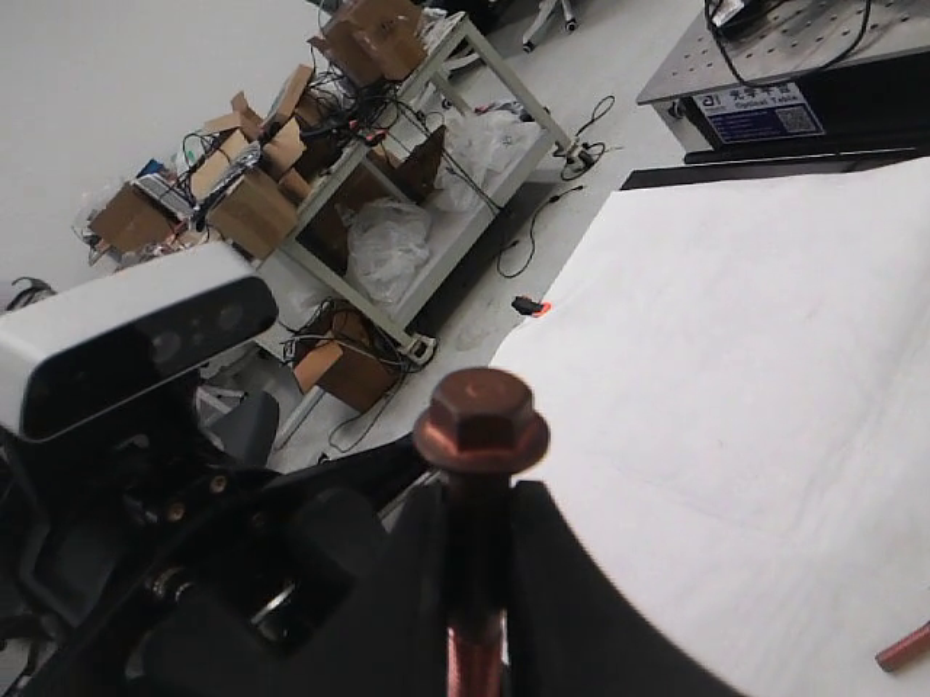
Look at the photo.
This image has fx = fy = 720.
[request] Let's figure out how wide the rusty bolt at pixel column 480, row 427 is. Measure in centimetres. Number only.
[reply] 1.8
